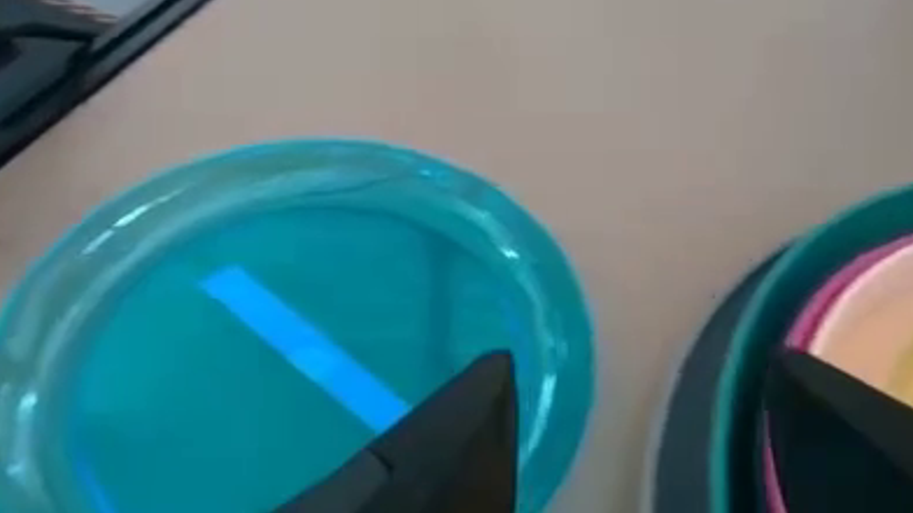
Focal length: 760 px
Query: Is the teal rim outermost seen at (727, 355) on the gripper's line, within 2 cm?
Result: No.
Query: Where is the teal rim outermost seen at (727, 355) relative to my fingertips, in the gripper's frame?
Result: 2.8 cm right, then 2.9 cm down, then 7.2 cm forward.
